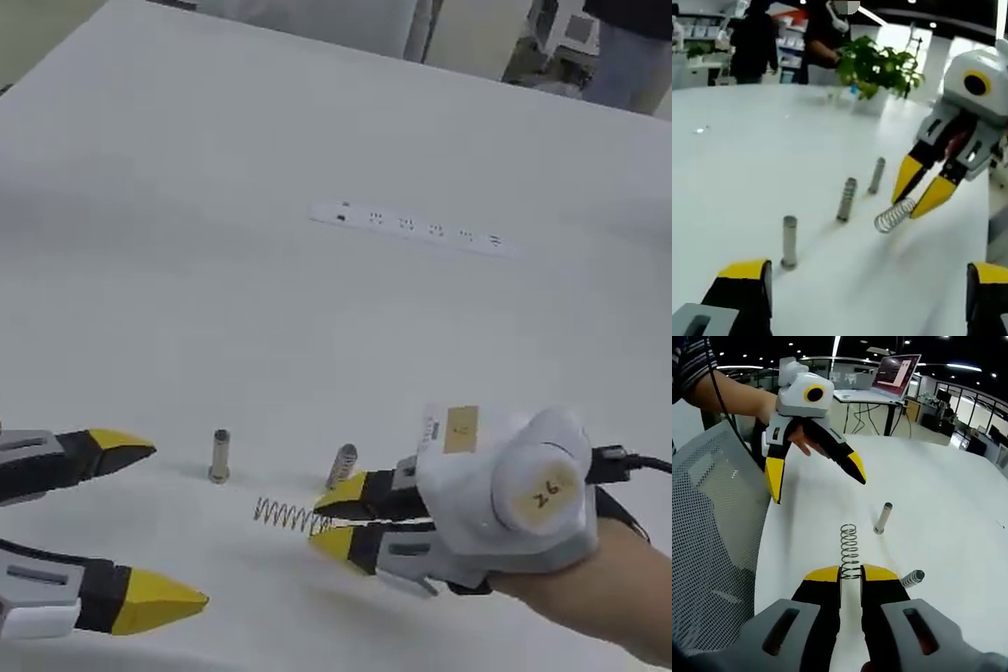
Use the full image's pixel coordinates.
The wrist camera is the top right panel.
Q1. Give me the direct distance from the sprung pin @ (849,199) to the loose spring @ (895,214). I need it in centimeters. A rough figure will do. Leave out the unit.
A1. 8

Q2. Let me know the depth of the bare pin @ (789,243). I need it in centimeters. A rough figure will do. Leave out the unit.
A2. 18

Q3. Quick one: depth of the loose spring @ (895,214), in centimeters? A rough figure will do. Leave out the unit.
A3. 19

